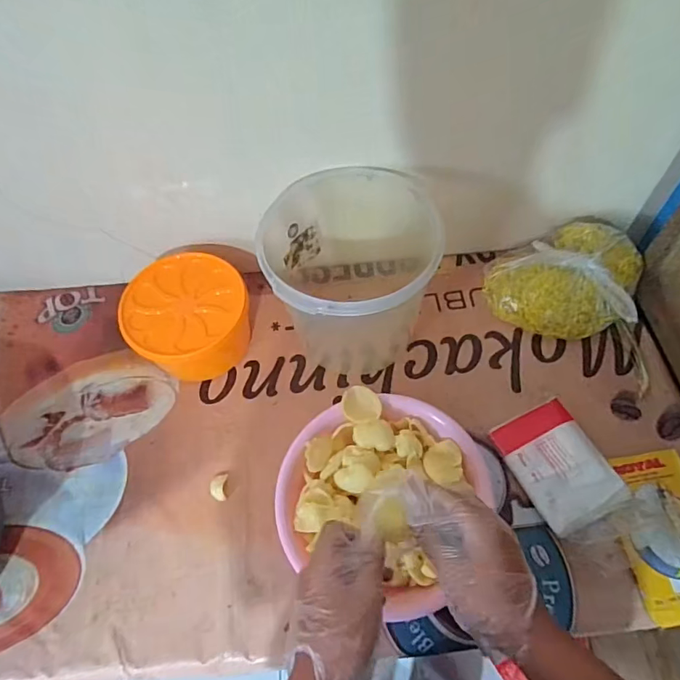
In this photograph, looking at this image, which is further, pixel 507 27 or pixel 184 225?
pixel 184 225

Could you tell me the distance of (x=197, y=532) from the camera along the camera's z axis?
701 mm

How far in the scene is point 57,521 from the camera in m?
0.73

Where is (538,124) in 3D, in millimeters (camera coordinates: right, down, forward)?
(310, -336, 769)

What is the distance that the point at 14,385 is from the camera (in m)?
0.84

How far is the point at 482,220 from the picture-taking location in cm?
88.8

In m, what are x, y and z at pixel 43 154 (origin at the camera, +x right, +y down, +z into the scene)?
(-0.433, -0.271, 0.720)

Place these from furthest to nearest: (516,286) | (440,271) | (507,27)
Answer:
1. (440,271)
2. (516,286)
3. (507,27)

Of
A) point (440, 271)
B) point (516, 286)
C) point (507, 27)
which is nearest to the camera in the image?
point (507, 27)

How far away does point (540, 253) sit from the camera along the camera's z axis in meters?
0.82

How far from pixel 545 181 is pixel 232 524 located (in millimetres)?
744

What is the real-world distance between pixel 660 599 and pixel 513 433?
266 millimetres

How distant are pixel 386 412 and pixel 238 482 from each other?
0.815ft

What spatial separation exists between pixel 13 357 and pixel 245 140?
567mm

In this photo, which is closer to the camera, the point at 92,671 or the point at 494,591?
the point at 494,591

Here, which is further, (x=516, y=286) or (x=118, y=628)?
(x=516, y=286)

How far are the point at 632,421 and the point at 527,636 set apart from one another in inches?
18.65

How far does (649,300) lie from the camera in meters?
0.80

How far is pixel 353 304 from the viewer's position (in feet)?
2.04

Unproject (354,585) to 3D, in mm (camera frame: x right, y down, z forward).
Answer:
(13, 215, 431)

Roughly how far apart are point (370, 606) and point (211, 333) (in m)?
0.46

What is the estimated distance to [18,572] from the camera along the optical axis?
69.8 cm

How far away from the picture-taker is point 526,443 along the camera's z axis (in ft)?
2.36
